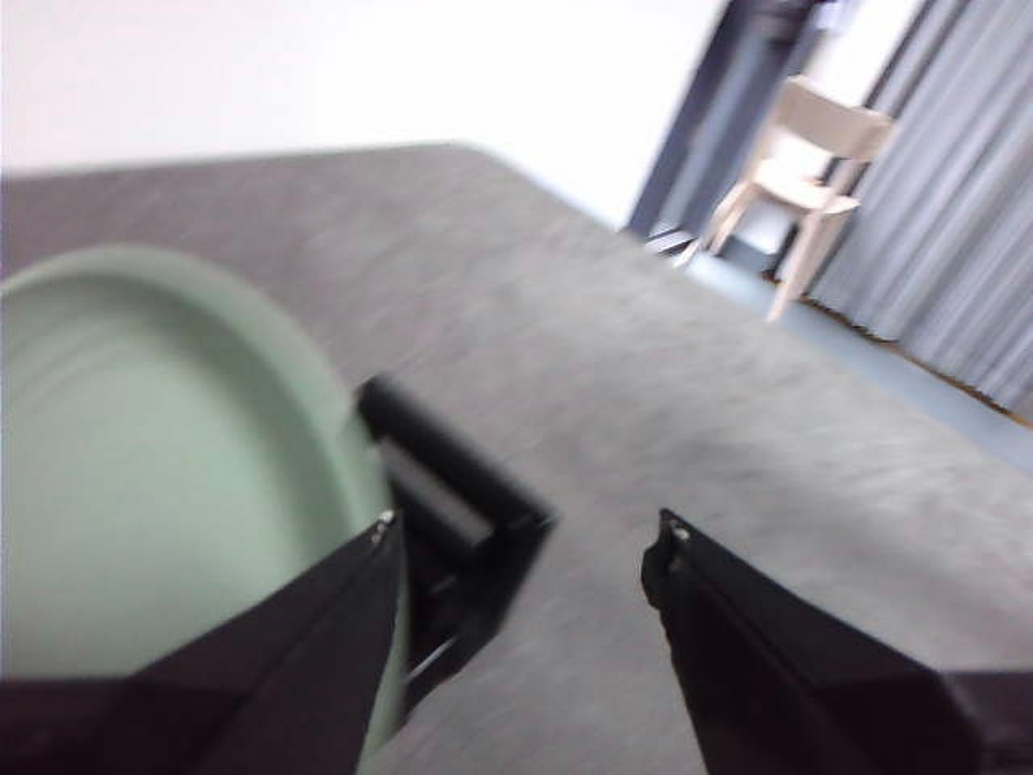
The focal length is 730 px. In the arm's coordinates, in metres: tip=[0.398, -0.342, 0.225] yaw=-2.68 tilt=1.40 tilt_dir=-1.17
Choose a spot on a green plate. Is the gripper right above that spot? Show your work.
Green plate: pixel (163, 483)
Going straight down, the gripper lands: below the image
Offset right in the image ≈ -0.097 m
Offset up in the image ≈ 0.093 m
Image right, in the arm's axes = (cos(yaw), sin(yaw)) = (cos(-2.68), sin(-2.68)) = (-0.895, -0.445)
Image up, in the arm's axes = (-sin(yaw), cos(yaw)) = (0.445, -0.895)
Move = offset right · image right + offset up · image up = -0.097 · (-0.895, -0.445) + 0.093 · (0.445, -0.895) = (0.128, -0.040) m
Goal = tip + move = (0.398, -0.342) + (0.128, -0.040) = (0.526, -0.382) m
Distance to move = √(0.128² + (-0.040)²) = 0.134 m
Lined up (within 0.02 m)? 0.134 ≥ 0.02, so no
